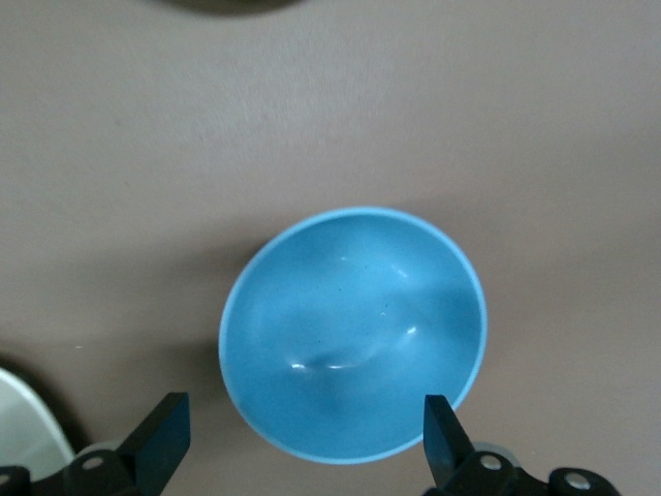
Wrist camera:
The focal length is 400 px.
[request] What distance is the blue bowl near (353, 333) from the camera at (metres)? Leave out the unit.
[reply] 0.25
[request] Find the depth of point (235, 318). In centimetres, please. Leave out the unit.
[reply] 21
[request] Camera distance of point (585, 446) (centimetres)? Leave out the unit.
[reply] 30
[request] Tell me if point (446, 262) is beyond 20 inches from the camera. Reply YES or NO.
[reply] NO
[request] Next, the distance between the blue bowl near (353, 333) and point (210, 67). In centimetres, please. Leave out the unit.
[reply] 17
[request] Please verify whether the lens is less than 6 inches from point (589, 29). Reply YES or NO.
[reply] NO
